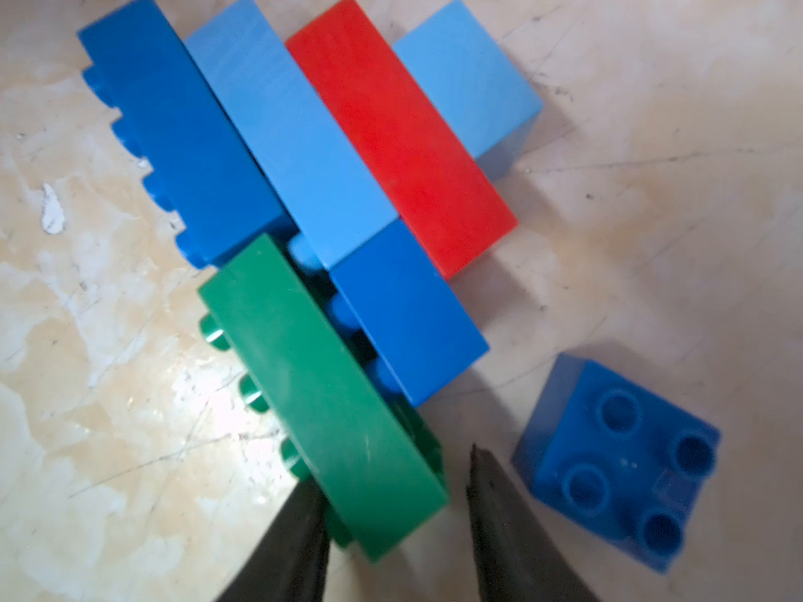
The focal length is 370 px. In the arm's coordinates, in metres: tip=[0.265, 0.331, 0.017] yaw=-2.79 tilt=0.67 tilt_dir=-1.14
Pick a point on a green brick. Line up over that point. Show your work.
Green brick: at (323, 405)
Where the gripper would land: (399, 483)
Error right in the picture ≈ -0.015 m
Error up in the picture ≈ 0.020 m
Picture right, in the arm's axes = (cos(yaw), sin(yaw)) = (cos(-2.79), sin(-2.79)) = (-0.939, -0.344)
Picture up, in the arm's axes = (-sin(yaw), cos(yaw)) = (0.344, -0.939)
Move = error right · picture right + error up · picture up = -0.015 · (-0.939, -0.344) + 0.020 · (0.344, -0.939) = (0.021, -0.014) m
New position = tip + move = (0.265, 0.331) + (0.021, -0.014) = (0.286, 0.317) m
Length of the move = √(0.021² + (-0.014)²) = 0.025 m
Already lined up (within 0.02 m)? 0.025 ≥ 0.02, so no
